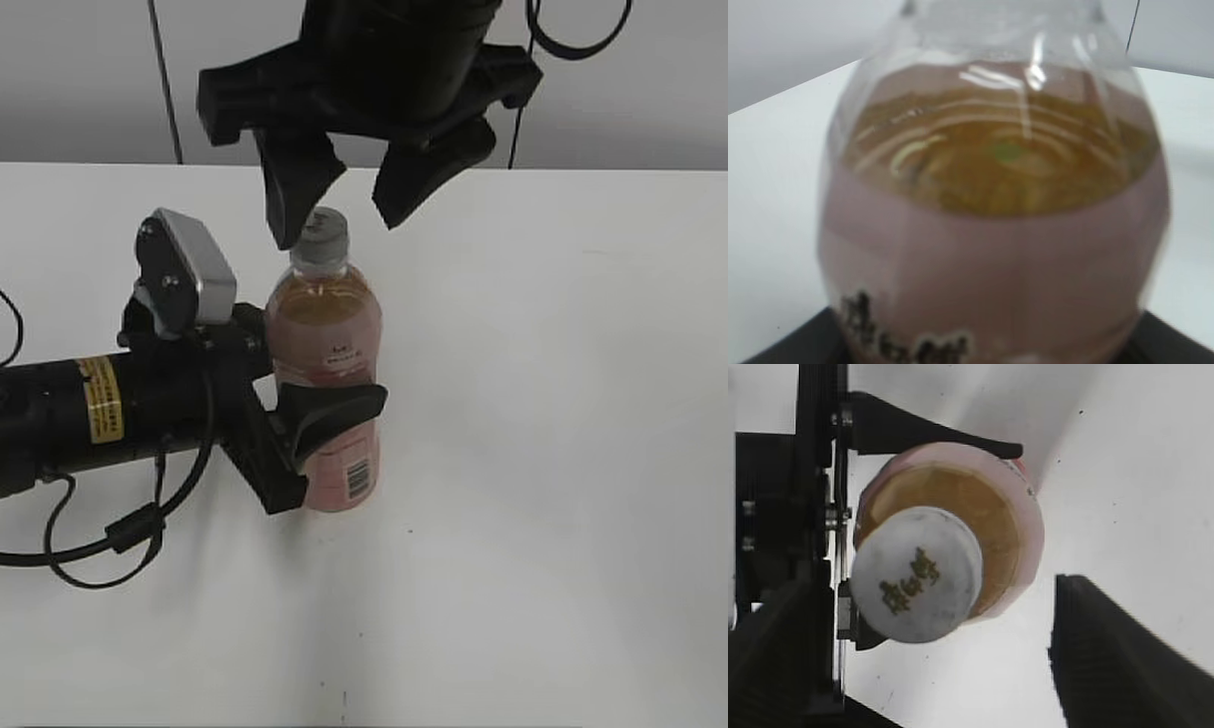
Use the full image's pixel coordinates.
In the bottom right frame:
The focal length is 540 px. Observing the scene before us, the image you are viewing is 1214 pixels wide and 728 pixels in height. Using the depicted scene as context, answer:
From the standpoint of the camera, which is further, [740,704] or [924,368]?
[924,368]

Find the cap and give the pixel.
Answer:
[915,574]

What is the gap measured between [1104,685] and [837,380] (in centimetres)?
12.6

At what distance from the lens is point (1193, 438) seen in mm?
300

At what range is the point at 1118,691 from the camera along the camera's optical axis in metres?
0.087

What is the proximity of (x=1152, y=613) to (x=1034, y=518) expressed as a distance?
0.642 ft

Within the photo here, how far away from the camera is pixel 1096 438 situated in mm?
303

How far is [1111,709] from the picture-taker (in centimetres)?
9.0

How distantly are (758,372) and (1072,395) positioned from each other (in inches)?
7.22

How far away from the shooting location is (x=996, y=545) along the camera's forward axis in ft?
0.438

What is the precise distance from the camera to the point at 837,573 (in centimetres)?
18.1

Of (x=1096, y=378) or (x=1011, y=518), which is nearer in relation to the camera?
(x=1011, y=518)

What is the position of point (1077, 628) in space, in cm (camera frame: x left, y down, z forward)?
(-2.0, 1.5, 10.5)

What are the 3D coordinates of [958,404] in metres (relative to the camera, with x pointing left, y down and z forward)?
(0.007, -0.081, 0.304)

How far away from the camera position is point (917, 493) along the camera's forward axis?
0.441ft

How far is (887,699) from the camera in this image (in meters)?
0.336

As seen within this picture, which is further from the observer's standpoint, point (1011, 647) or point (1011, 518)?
point (1011, 647)

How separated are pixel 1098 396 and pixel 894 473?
0.633 feet
